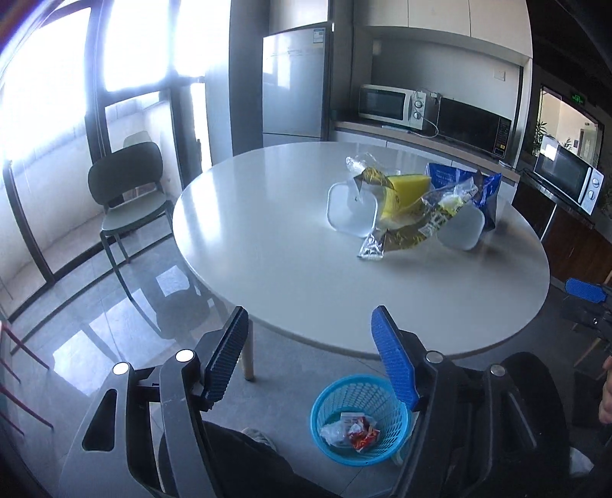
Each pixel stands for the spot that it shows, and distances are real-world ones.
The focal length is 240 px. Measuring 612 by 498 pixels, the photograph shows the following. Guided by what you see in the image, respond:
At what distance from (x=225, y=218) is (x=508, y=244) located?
0.432 m

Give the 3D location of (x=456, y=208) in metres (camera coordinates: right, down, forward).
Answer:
(0.169, -0.050, 0.228)

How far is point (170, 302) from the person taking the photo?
1096 mm

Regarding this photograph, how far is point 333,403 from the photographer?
2.029 feet

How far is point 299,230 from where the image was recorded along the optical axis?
27.9 centimetres

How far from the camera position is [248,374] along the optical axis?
74.5 cm

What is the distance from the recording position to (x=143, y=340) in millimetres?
887

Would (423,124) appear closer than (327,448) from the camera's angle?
No

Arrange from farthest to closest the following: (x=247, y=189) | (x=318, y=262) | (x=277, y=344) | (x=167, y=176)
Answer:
1. (x=167, y=176)
2. (x=277, y=344)
3. (x=247, y=189)
4. (x=318, y=262)

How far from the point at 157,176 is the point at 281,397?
136.7cm

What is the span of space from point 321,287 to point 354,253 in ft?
0.203

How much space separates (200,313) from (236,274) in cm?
101.3

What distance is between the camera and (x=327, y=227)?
28.5 cm

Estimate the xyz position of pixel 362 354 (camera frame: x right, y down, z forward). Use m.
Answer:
(0.037, 0.072, 0.152)

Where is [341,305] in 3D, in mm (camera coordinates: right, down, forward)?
(27, 44, 189)

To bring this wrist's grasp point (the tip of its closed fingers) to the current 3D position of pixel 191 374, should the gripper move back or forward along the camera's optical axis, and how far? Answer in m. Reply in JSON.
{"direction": "back", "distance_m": 0.067}

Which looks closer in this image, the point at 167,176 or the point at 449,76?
the point at 449,76

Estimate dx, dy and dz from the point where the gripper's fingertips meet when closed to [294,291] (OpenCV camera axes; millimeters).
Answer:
(-12, -1, 70)

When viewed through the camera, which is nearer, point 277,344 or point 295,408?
point 295,408

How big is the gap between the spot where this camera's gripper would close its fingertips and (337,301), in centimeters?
6.6

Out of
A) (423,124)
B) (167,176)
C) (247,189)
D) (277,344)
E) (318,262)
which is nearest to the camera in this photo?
(318,262)

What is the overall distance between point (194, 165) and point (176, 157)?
196mm

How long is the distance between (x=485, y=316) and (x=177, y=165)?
2206 millimetres

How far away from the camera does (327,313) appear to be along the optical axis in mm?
182

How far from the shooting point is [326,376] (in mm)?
823

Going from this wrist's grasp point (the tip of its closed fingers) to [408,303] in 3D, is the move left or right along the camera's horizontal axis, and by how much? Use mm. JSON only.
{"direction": "right", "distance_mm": 87}

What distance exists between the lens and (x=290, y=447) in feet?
1.871
